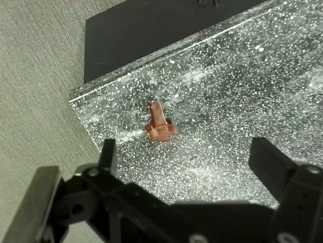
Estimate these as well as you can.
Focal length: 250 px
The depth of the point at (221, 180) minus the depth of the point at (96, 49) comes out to -0.08 m.
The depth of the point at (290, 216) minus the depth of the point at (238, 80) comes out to -0.26 m.
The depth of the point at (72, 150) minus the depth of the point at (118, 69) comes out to 0.92 m.
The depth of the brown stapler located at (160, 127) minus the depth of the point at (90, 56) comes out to -0.17 m.
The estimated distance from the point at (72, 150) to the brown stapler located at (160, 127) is 1.07 m.
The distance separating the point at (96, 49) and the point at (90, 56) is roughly 0.03 m.
